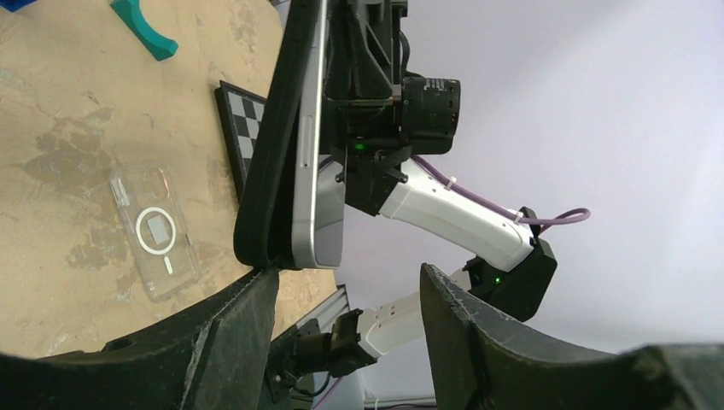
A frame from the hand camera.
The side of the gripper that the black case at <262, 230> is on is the left.
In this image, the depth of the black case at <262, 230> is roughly 133 millimeters.
